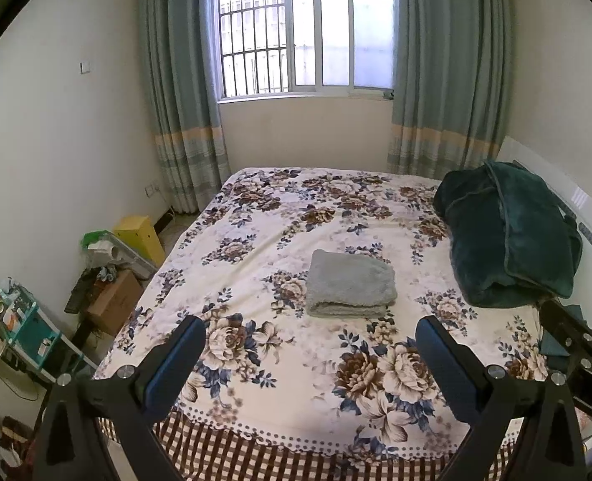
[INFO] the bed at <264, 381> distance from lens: 0.62 metres
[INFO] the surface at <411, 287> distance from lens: 0.86 metres
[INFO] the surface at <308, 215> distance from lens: 1.23 metres
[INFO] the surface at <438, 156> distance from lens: 1.57 metres
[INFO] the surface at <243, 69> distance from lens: 1.71 metres
